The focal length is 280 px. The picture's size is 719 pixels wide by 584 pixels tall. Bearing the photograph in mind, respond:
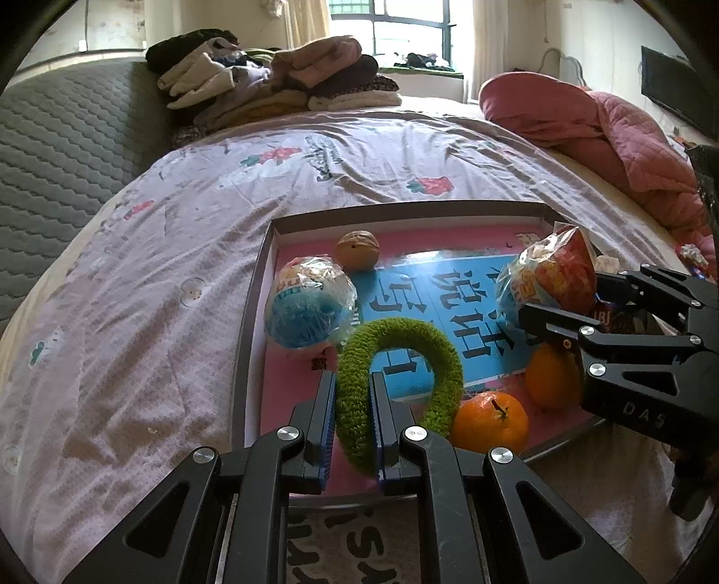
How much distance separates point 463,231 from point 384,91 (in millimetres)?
1030

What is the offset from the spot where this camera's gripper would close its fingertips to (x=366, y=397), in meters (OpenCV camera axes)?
(0.005, 0.002, -0.022)

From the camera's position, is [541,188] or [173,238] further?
[541,188]

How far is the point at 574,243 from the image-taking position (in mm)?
123

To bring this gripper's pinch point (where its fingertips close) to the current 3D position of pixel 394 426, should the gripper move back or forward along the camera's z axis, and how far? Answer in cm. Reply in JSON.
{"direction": "back", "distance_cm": 4.5}

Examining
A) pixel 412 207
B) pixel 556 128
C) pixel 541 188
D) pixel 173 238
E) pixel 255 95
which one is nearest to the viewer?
pixel 412 207

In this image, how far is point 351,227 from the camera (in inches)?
9.91

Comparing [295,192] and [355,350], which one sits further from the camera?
[295,192]

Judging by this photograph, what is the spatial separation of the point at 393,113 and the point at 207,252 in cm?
64.7

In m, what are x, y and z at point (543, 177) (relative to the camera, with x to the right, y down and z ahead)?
(0.341, -0.237, 0.378)

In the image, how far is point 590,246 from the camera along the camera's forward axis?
4.67 inches

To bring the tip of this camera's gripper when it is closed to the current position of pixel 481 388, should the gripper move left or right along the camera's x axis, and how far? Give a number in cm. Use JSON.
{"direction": "right", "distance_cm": 7.3}

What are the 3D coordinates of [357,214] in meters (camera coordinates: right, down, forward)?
(0.002, -0.087, 0.248)

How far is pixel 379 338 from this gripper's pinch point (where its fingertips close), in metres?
0.023

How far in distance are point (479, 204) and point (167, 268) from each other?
330 millimetres

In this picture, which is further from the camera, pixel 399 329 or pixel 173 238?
pixel 173 238

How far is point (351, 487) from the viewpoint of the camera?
0.114 metres

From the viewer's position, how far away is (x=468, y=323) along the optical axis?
178 mm

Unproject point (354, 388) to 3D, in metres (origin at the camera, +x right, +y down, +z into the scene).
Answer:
(0.000, 0.033, 0.110)

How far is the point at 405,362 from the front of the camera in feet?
0.532

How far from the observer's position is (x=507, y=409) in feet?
0.344

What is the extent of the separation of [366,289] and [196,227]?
23.6cm

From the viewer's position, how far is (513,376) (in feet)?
0.482

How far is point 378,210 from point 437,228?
6.2 cm

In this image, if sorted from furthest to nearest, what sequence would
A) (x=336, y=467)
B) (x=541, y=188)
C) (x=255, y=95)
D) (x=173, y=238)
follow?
(x=255, y=95), (x=541, y=188), (x=173, y=238), (x=336, y=467)

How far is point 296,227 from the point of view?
0.809 ft

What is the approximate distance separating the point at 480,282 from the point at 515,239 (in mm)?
91
